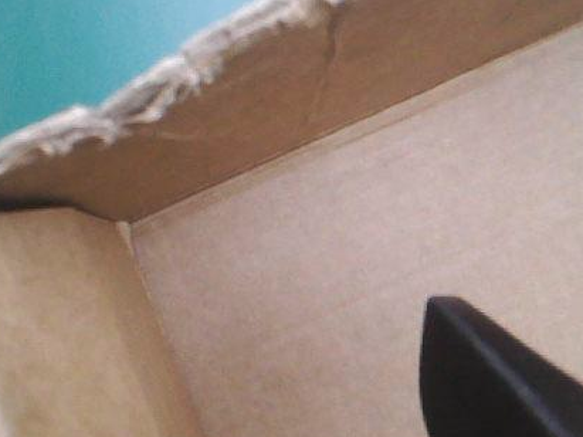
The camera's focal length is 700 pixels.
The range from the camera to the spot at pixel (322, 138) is 7.0 inches.
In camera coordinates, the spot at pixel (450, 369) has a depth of 4.3 inches.
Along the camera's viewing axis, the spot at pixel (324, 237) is 6.9 inches out.
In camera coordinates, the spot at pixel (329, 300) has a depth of 6.9 inches.
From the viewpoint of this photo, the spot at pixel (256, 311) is 6.9 inches away.
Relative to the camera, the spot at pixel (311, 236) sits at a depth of 6.9 inches.
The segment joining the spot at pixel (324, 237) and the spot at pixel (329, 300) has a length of 0.6 inches.
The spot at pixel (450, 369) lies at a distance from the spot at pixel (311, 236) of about 2.8 inches.
